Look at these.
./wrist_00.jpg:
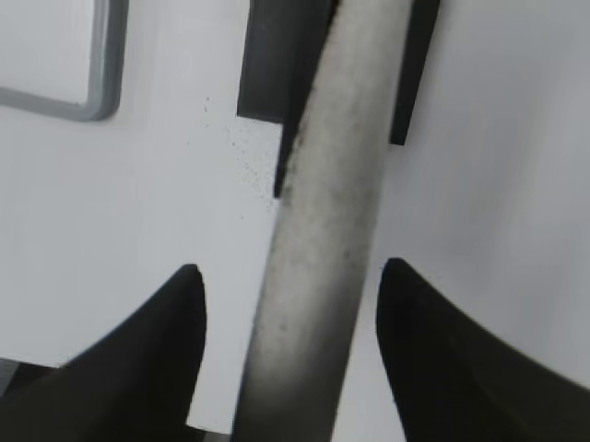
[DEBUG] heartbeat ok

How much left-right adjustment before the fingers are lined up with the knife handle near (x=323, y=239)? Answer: Around 0.004 m to the right.
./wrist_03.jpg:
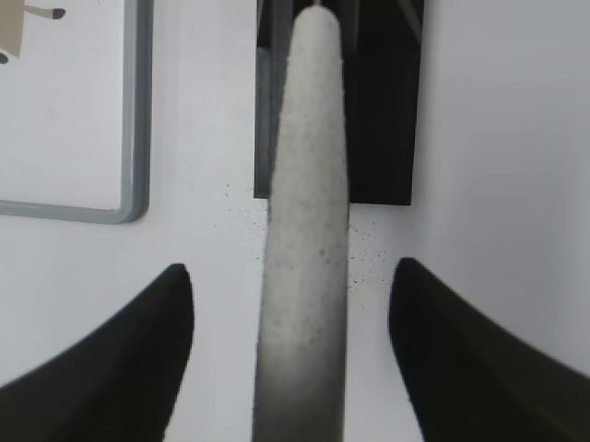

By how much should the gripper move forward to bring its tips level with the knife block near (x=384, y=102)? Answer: Approximately 0.113 m.
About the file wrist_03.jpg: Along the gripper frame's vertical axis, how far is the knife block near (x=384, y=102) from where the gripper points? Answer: Around 0.029 m up, I think.
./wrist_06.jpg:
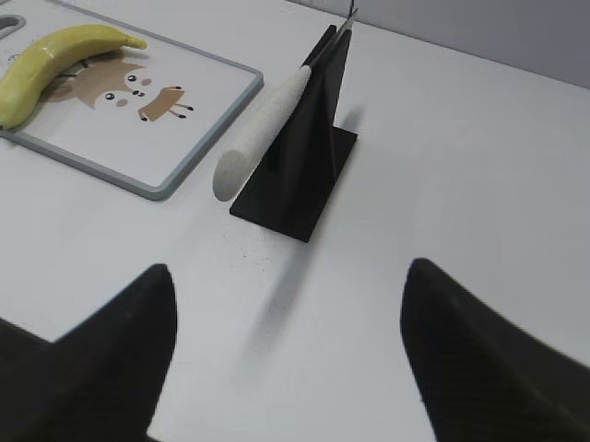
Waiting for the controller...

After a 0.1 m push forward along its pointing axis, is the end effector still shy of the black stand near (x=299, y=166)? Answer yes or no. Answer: yes
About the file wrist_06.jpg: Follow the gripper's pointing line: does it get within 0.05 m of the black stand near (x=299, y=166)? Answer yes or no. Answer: no
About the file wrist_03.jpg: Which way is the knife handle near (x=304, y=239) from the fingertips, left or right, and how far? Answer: That's 0.002 m to the right.
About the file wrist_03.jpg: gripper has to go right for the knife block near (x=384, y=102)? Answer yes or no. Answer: yes
